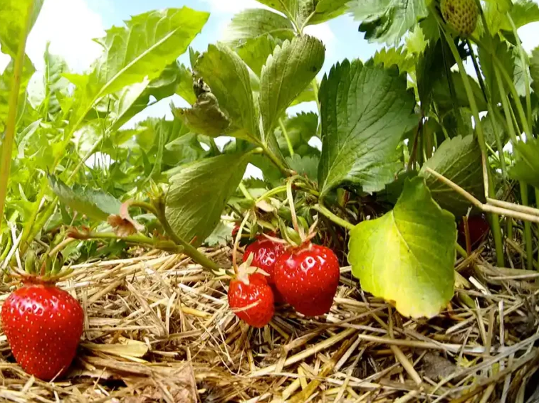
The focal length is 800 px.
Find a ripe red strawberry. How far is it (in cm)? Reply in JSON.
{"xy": [43, 328], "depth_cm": 34.7}
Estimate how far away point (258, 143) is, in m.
0.392
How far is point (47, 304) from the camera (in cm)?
35.3
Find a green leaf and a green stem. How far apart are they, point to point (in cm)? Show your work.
Green leaf: pixel (408, 253), depth ≈ 33.3 cm
Green stem: pixel (480, 138), depth ≈ 35.4 cm
Difference in the image plane ≈ 6.1 cm
Depth difference = 35.4 − 33.3 = 2.1 cm
Distance = √(difference in the image plane² + depth difference²) = √(6.1² + 2.1²) = 6.5 cm
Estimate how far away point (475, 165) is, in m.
0.369
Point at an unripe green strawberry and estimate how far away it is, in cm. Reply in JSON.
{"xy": [460, 11], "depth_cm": 33.9}
